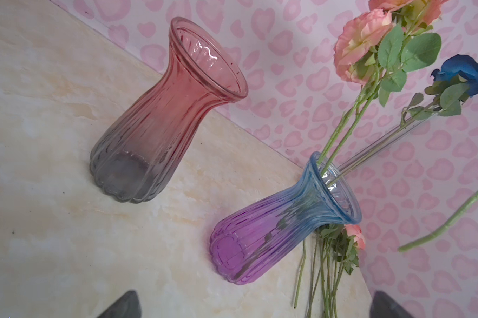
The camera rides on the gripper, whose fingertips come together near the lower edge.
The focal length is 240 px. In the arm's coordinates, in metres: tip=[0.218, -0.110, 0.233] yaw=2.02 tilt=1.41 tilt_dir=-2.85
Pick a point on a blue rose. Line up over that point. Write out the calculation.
Blue rose: pixel (459, 73)
Going straight down, the gripper lands: below the image
Offset right in the image ≈ 0.240 m
Offset up in the image ≈ 0.318 m
Image right, in the arm's axes = (cos(yaw), sin(yaw)) = (cos(2.02), sin(2.02)) = (-0.434, 0.901)
Image up, in the arm's axes = (-sin(yaw), cos(yaw)) = (-0.901, -0.434)
Move = offset right × image right + offset up × image up = 0.240 × (-0.434, 0.901) + 0.318 × (-0.901, -0.434) = (-0.391, 0.078) m
Target = tip + move = (0.218, -0.110) + (-0.391, 0.078) = (-0.173, -0.032) m
Distance to move = √((-0.391)² + 0.078²) = 0.399 m
Lined up before moving (within 0.02 m)? 0.399 ≥ 0.02, so no
